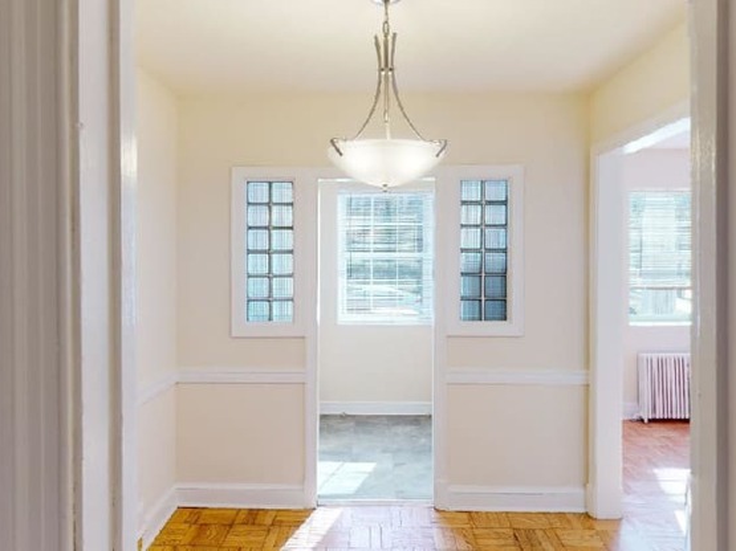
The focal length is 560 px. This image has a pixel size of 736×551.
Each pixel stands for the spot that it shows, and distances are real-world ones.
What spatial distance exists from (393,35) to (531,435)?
8.09ft

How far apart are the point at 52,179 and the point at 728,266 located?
646 mm

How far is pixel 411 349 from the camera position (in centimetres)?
565

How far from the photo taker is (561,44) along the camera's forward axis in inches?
102

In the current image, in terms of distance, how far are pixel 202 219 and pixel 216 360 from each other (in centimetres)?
89

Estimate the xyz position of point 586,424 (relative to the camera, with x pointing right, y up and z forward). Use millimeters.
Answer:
(1352, -921, 3398)

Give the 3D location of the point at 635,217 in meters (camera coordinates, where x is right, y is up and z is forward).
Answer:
(2.68, 0.58, 5.48)

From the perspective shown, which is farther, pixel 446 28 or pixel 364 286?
pixel 364 286

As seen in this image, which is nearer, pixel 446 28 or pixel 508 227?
pixel 446 28

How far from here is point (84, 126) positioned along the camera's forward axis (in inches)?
22.0

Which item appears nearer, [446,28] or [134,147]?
[134,147]

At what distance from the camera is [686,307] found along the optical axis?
543 cm

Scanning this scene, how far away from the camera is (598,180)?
3249 mm

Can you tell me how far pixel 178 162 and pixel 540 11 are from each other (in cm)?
226

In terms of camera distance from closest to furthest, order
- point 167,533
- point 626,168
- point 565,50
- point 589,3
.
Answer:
point 589,3 → point 565,50 → point 167,533 → point 626,168

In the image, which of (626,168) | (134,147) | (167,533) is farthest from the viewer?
(626,168)

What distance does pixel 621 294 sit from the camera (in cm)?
328

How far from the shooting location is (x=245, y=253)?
3.49m

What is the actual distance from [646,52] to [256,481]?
10.6 ft

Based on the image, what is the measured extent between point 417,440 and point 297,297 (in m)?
2.07

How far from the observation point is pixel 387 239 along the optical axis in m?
5.69

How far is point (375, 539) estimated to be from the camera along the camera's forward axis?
3.04m

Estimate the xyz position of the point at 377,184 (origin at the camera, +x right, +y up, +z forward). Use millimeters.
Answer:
(39, 368, 2256)
